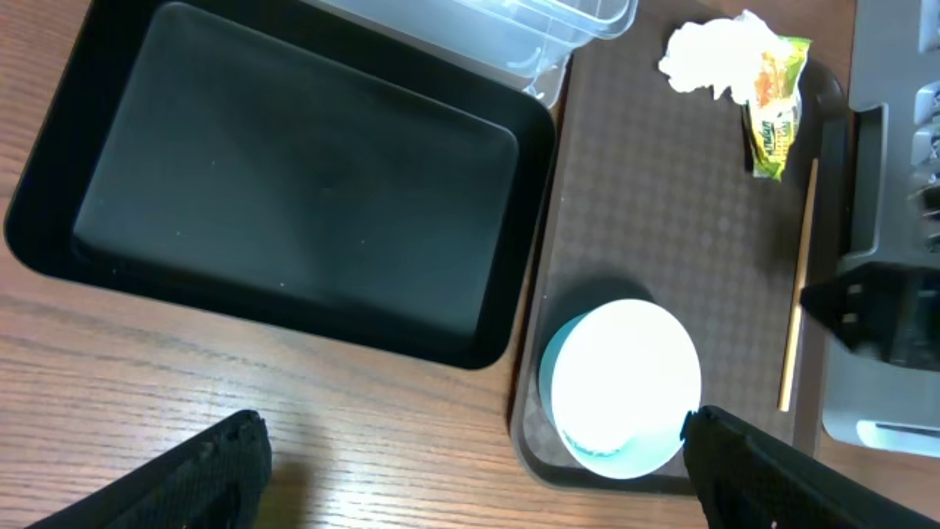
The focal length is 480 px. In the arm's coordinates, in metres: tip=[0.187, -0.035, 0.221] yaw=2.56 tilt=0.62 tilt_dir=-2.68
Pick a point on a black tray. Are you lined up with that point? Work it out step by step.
Black tray: pixel (285, 177)
Going straight down, the gripper lands at: (355, 342)
Offset right in the picture ≈ -0.045 m
Offset up in the picture ≈ 0.105 m
Picture right, in the arm's axes = (cos(yaw), sin(yaw)) = (cos(2.56), sin(2.56)) = (-0.836, 0.549)
Picture up, in the arm's axes = (-sin(yaw), cos(yaw)) = (-0.549, -0.836)
Move = offset right × picture right + offset up × picture up = -0.045 × (-0.836, 0.549) + 0.105 × (-0.549, -0.836) = (-0.020, -0.112) m
Goal = tip + move = (0.187, -0.035) + (-0.020, -0.112) = (0.167, -0.147) m
Length of the move = √((-0.020)² + (-0.112)²) = 0.114 m
Lined up (within 0.02 m)? 0.114 ≥ 0.02, so no
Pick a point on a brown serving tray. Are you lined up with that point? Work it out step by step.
Brown serving tray: pixel (673, 229)
Going straight down, the gripper lands at: (355, 342)
Offset right in the picture ≈ 0.258 m
Offset up in the picture ≈ 0.086 m
Picture right, in the arm's axes = (cos(yaw), sin(yaw)) = (cos(2.56), sin(2.56)) = (-0.836, 0.549)
Picture up, in the arm's axes = (-sin(yaw), cos(yaw)) = (-0.549, -0.836)
Move = offset right × picture right + offset up × picture up = 0.258 × (-0.836, 0.549) + 0.086 × (-0.549, -0.836) = (-0.263, 0.070) m
Goal = tip + move = (0.187, -0.035) + (-0.263, 0.070) = (-0.076, 0.035) m
Length of the move = √((-0.263)² + 0.070²) = 0.272 m
Lined up (within 0.02 m)? 0.272 ≥ 0.02, so no
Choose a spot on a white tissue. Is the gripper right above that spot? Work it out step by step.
White tissue: pixel (716, 49)
Going straight down, the gripper lands at: (355, 342)
Offset right in the picture ≈ 0.282 m
Offset up in the picture ≈ 0.234 m
Picture right, in the arm's axes = (cos(yaw), sin(yaw)) = (cos(2.56), sin(2.56)) = (-0.836, 0.549)
Picture up, in the arm's axes = (-sin(yaw), cos(yaw)) = (-0.549, -0.836)
Move = offset right × picture right + offset up × picture up = 0.282 × (-0.836, 0.549) + 0.234 × (-0.549, -0.836) = (-0.364, -0.041) m
Goal = tip + move = (0.187, -0.035) + (-0.364, -0.041) = (-0.177, -0.076) m
Length of the move = √((-0.364)² + (-0.041)²) = 0.366 m
Lined up (within 0.02 m)? 0.366 ≥ 0.02, so no
